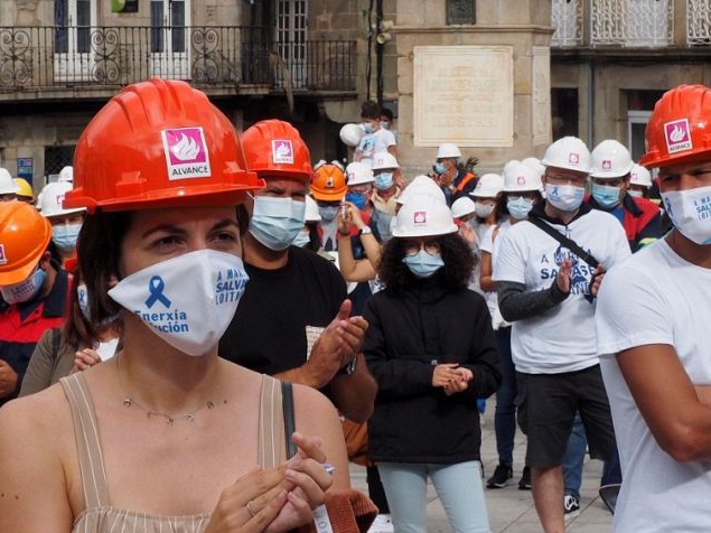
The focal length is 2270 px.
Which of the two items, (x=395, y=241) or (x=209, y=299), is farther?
(x=395, y=241)

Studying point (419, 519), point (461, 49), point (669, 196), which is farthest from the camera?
point (461, 49)

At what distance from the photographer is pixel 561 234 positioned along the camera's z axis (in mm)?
11626

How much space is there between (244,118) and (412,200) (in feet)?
113

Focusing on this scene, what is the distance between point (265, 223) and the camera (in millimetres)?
7757

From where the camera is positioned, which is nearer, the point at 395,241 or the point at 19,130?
the point at 395,241

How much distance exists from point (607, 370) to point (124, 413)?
240cm

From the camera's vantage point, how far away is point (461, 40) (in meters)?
20.5

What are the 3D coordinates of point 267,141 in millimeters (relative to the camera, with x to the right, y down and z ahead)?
(-328, -463, 8429)

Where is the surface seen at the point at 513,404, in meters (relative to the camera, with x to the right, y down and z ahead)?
(1.01, 0.89, 14.74)

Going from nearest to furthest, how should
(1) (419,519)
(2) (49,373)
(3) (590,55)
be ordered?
(2) (49,373)
(1) (419,519)
(3) (590,55)

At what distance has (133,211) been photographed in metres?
3.56

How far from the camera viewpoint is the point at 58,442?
3.46 m

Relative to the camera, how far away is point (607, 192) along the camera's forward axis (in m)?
13.5

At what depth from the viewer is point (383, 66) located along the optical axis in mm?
37726

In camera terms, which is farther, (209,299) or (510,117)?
(510,117)

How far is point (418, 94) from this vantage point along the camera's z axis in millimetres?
20670

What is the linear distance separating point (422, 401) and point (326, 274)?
1.37 metres

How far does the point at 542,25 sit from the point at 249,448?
1728cm

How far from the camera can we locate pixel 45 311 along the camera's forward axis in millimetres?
8625

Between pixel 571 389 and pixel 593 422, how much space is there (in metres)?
0.35

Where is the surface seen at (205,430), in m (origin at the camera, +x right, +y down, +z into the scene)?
(-0.23, 0.25, 3.52)

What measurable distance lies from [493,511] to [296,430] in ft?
32.1
